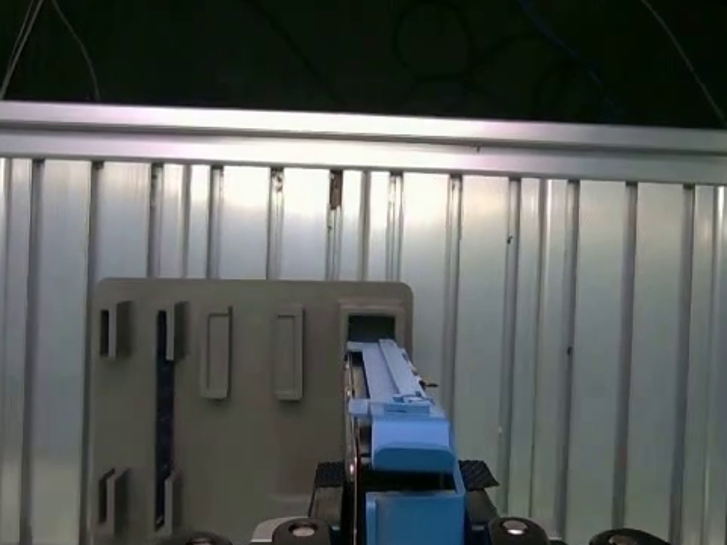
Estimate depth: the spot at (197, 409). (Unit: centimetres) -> 39 cm
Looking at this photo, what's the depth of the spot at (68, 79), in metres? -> 1.21 m
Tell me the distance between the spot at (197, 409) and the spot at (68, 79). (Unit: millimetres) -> 1073 mm
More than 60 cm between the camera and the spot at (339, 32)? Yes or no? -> yes
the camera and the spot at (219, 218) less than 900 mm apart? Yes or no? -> yes
